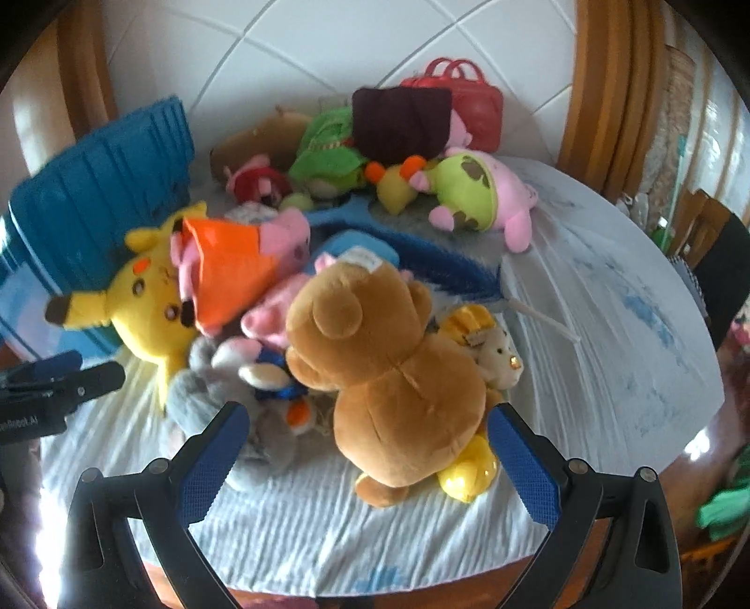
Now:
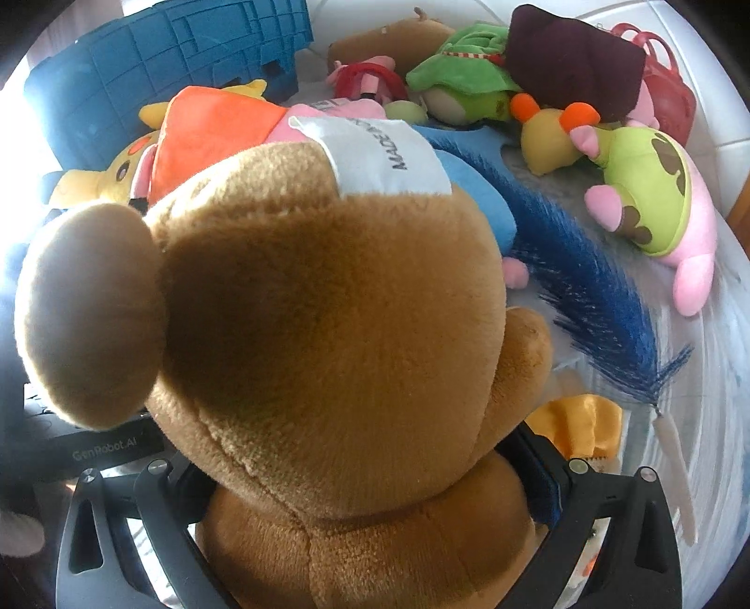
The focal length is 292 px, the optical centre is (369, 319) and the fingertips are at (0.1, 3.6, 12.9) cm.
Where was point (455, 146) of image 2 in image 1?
[345, 221]
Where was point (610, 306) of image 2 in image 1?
[458, 270]
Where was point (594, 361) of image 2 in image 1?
[461, 296]
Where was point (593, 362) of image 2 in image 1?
[462, 297]
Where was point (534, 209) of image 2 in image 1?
[403, 241]
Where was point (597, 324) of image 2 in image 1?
[456, 280]
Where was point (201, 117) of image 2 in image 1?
[217, 241]
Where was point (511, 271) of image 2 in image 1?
[404, 276]
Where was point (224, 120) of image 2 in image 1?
[229, 241]
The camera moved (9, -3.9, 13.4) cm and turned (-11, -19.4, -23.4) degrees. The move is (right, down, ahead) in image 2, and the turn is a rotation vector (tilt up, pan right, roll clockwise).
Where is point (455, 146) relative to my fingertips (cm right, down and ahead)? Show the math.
Same point in image 1: (345, 221)
Lens distortion: too large to triangulate
Estimated depth ~ 22.5 cm
Right of the camera ~ 7.9 cm
Down from the camera ~ -15.9 cm
From the fingertips = (right, down, depth) - fingertips = (7.9, -15.9, 22.5) - (0.1, 3.6, 12.9) = (7.8, -19.5, 9.6) cm
Would the fingertips close on that exact spot? no
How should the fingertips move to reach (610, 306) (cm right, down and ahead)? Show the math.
Same point in image 1: (458, 270)
Lens distortion: large, but it has little effect on this depth
With the camera's turn undone = (458, 270) rotated by (11, 19.4, 23.4) degrees = (618, 268)
Shift in y = 268 - 306 = -38 px
Pixels from centre = 268 - 319 = -51 px
Depth = (focal length * move down - pixels from centre * move ahead) / shift = (292 * (-3.9) - (-51) * 13.4) / (-38) = (-1138.8 - (-683.4)) / (-38) = -455.4 / (-38) = 12.0 cm
Right of the camera ~ 13.3 cm
Down from the camera ~ -0.7 cm
From the fingertips = (right, down, depth) - fingertips = (13.3, -0.7, 12.0) - (0.1, 3.6, 12.9) = (13.2, -4.3, -0.9) cm
Would the fingertips close on that exact spot? no
